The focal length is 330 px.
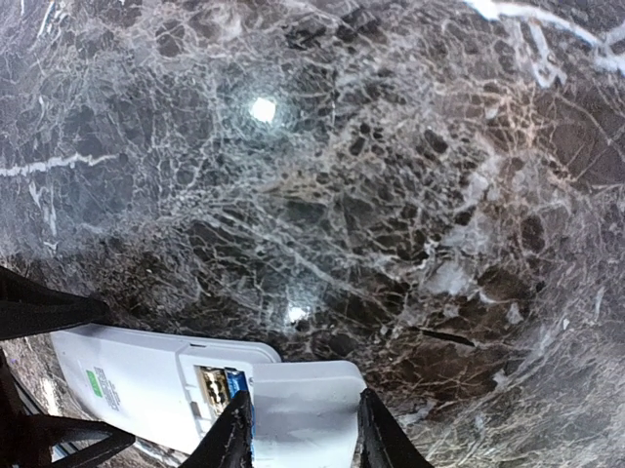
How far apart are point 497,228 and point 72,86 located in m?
0.196

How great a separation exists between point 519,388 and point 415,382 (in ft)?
0.120

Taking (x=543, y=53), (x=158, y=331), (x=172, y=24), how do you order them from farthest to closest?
(x=158, y=331), (x=172, y=24), (x=543, y=53)

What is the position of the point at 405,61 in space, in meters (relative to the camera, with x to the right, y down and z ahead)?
(0.030, -0.050, 0.085)

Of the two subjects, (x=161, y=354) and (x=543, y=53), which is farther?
(x=161, y=354)

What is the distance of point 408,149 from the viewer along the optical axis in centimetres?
9.0

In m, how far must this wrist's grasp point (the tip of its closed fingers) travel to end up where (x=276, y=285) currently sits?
0.040

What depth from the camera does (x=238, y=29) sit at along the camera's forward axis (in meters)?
0.100

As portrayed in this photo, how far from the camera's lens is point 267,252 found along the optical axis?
0.357 ft

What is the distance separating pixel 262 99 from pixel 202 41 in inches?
1.44

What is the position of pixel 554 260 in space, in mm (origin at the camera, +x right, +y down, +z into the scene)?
(74, 8, 79)

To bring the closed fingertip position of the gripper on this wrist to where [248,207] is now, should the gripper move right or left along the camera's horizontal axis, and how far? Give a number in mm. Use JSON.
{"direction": "left", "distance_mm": 18}

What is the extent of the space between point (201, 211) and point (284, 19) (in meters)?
0.072

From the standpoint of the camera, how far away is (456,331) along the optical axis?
9.2 centimetres

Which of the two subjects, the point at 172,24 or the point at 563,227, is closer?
the point at 563,227

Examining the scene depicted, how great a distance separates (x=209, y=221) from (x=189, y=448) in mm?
97

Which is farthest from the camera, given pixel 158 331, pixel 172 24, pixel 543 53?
pixel 158 331

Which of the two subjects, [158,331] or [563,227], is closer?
[563,227]

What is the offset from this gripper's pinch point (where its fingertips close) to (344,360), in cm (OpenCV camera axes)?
(1.3, -1.0, 1.2)

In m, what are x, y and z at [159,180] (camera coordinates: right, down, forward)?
(-0.055, -0.021, 0.120)

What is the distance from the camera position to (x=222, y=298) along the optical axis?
0.118 meters

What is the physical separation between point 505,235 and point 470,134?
31mm

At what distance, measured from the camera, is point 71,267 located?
0.150 metres

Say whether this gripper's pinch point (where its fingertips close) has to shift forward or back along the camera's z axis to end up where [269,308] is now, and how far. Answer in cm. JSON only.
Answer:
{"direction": "forward", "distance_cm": 1.8}

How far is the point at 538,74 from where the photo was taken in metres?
0.073

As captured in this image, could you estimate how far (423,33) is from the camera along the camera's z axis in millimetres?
82

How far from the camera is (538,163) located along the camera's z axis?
0.077 meters
